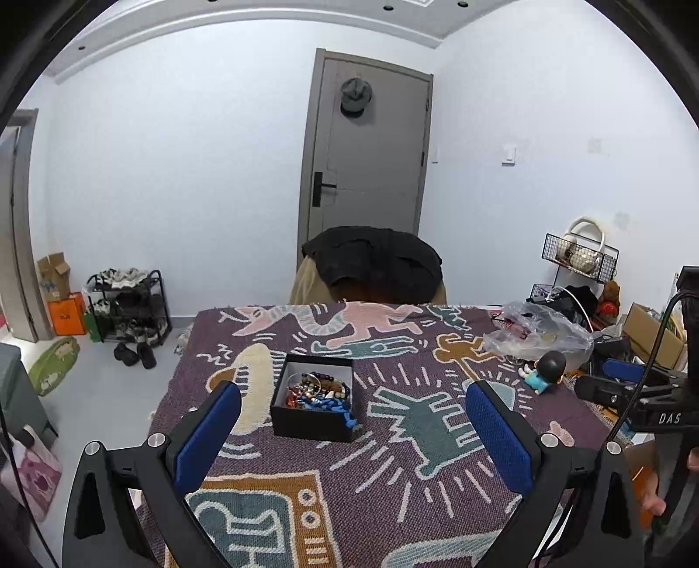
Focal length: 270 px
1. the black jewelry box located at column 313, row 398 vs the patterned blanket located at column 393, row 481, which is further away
the black jewelry box
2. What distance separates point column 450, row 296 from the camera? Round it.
about 64 inches
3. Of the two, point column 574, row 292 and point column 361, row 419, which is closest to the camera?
point column 361, row 419
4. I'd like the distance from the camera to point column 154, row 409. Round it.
about 43 inches
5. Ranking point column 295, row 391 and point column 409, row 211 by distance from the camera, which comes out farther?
point column 409, row 211
